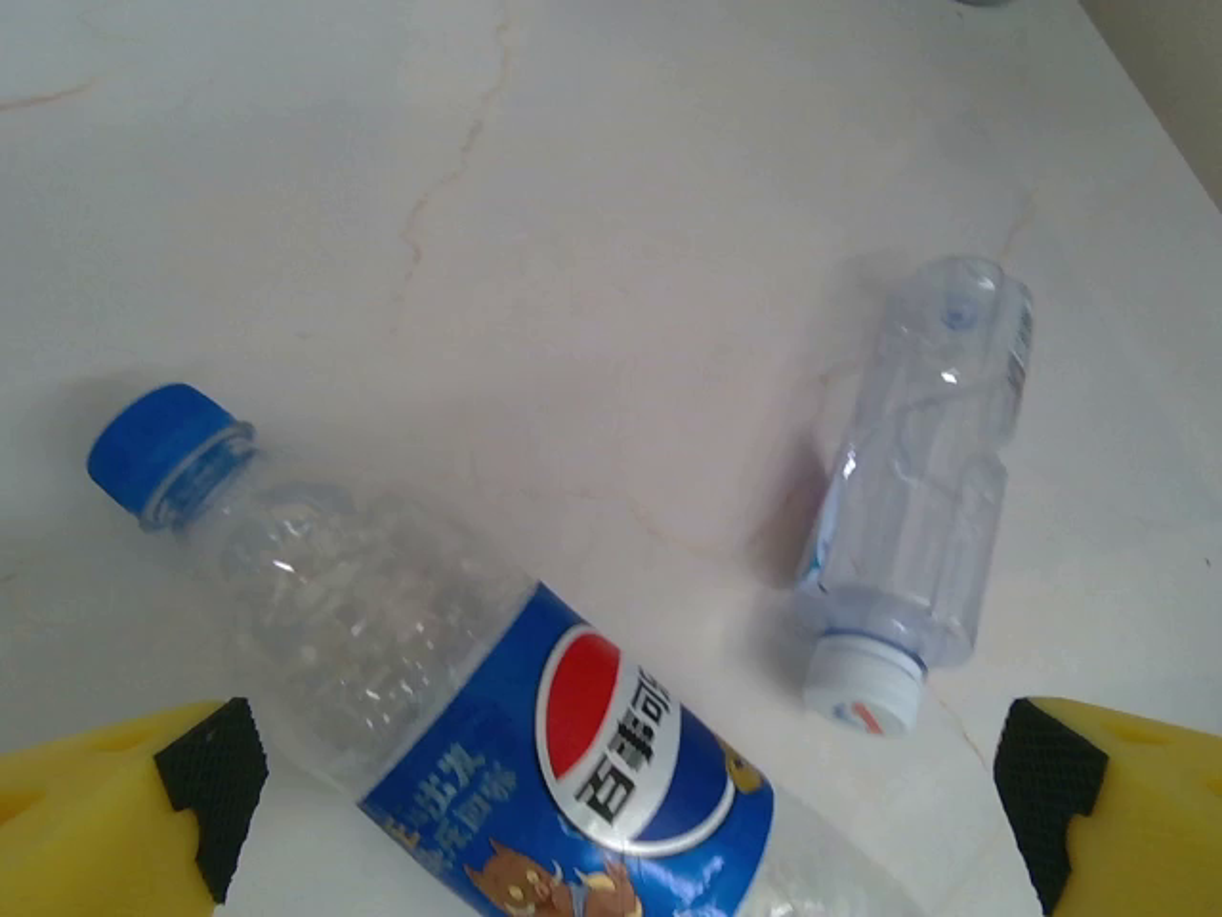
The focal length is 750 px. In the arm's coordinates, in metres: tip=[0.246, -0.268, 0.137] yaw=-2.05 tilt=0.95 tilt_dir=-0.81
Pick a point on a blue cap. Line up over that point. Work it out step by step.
Blue cap: pixel (176, 419)
Where the gripper would land: (483, 764)
Error right in the image ≈ -0.071 m
Error up in the image ≈ 0.069 m
Image right, in the arm's axes = (cos(yaw), sin(yaw)) = (cos(-2.05), sin(-2.05)) = (-0.461, -0.887)
Image up, in the arm's axes = (-sin(yaw), cos(yaw)) = (0.887, -0.461)
Move = error right * image right + error up * image up = -0.071 * (-0.461, -0.887) + 0.069 * (0.887, -0.461) = (0.094, 0.031) m
Goal = tip + move = (0.246, -0.268) + (0.094, 0.031) = (0.340, -0.237) m
Length of the move = sqrt(0.094^2 + 0.031^2) = 0.099 m
Lined up to begin with (within 0.02 m)? 0.099 >= 0.02, so no
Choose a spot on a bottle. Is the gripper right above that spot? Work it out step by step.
Bottle: pixel (892, 577)
Where the gripper would land: (483, 764)
Error right in the image ≈ 0.120 m
Error up in the image ≈ 0.052 m
Image right, in the arm's axes = (cos(yaw), sin(yaw)) = (cos(-2.05), sin(-2.05)) = (-0.461, -0.887)
Image up, in the arm's axes = (-sin(yaw), cos(yaw)) = (0.887, -0.461)
Move = error right * image right + error up * image up = 0.120 * (-0.461, -0.887) + 0.052 * (0.887, -0.461) = (-0.009, -0.130) m
Goal = tip + move = (0.246, -0.268) + (-0.009, -0.130) = (0.237, -0.398) m
Length of the move = sqrt((-0.009)^2 + (-0.130)^2) = 0.130 m
Lined up (within 0.02 m)? 0.130 >= 0.02, so no
